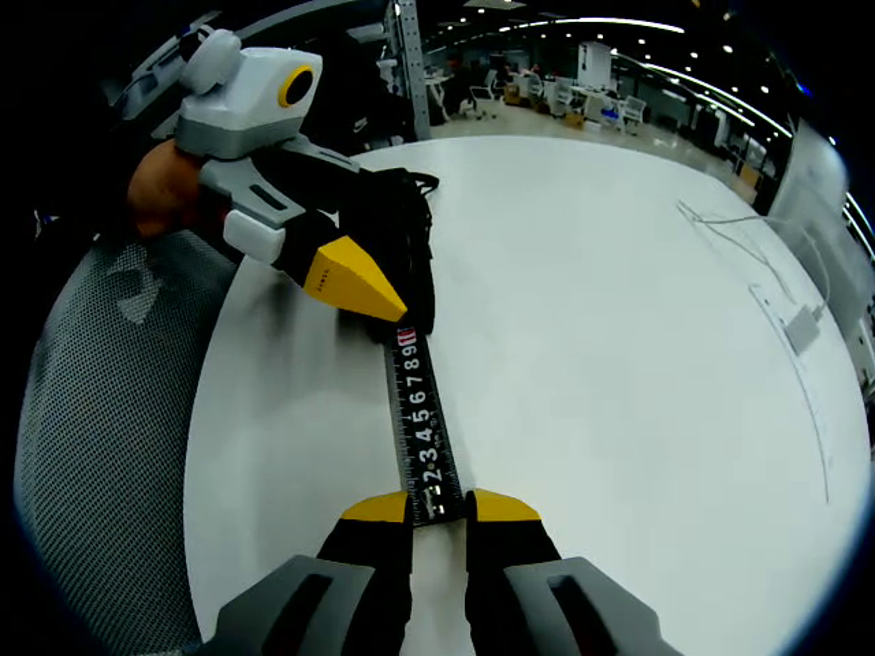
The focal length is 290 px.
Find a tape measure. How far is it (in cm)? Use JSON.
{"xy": [429, 477], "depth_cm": 10.9}
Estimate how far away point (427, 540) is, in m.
0.11
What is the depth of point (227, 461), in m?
0.14
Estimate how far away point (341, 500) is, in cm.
12.5
